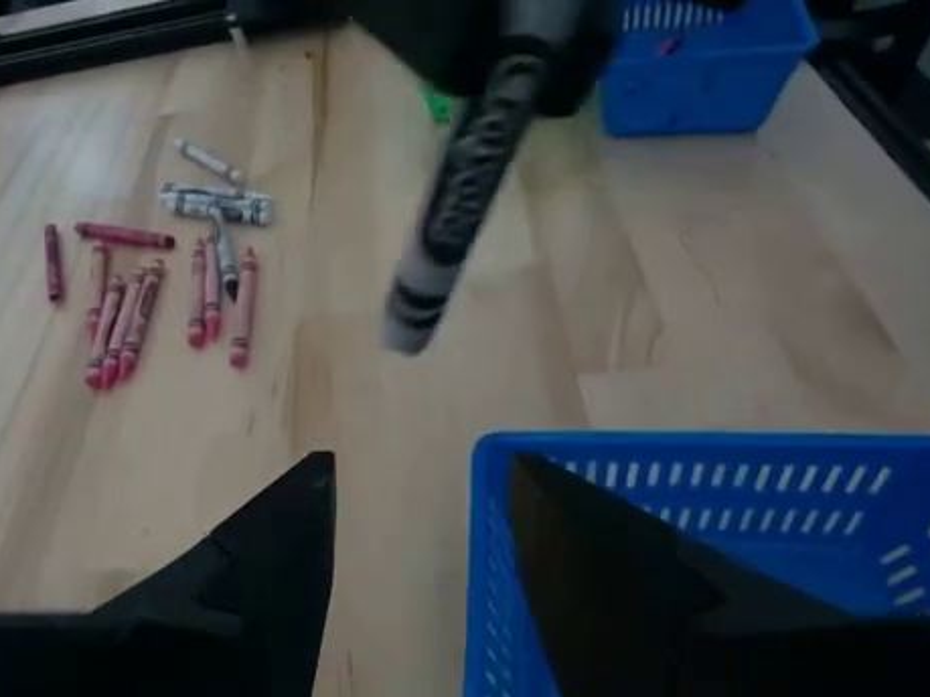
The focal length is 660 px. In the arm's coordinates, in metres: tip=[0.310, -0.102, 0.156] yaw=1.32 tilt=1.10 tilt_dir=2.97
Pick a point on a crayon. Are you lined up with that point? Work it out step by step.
Crayon: at (444, 211)
Where the gripper would land, going straight down: (466, 683)
Gap right in the picture ≈ 0.007 m (measured parallel to the ground, though from here the point appears left of the landing spot)
Gap up in the picture ≈ 0.006 m
Picture right, in the arm's axes = (cos(yaw), sin(yaw)) = (cos(1.32), sin(1.32)) = (0.248, 0.969)
Picture up, in the arm's axes = (-sin(yaw), cos(yaw)) = (-0.969, 0.248)
Move = gap right × picture right + gap up × picture up = 0.007 × (0.248, 0.969) + 0.006 × (-0.969, 0.248) = (-0.004, 0.008) m
Goal = tip + move = (0.310, -0.102) + (-0.004, 0.008) = (0.306, -0.094) m
Length of the move = √((-0.004)² + 0.008²) = 0.009 m
Lined up (within 0.02 m)? 0.009 < 0.02, so yes
